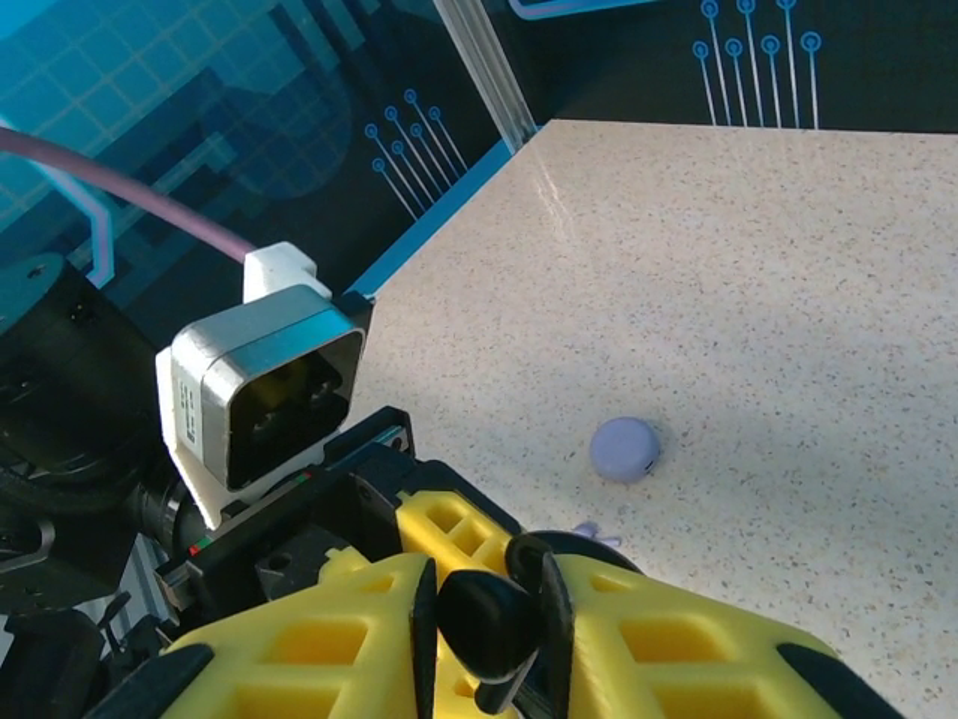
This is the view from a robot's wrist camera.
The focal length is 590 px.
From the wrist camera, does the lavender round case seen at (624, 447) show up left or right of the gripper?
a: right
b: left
a
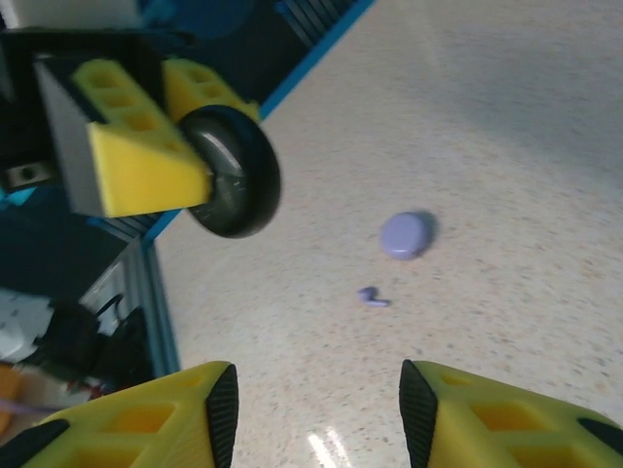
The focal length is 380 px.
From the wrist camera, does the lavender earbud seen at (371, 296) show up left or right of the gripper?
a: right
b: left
a
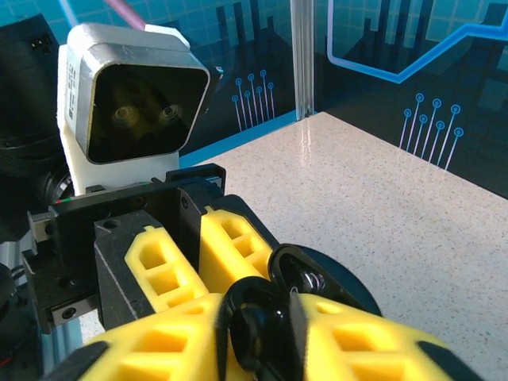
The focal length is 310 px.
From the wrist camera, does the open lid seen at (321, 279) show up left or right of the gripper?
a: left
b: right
b
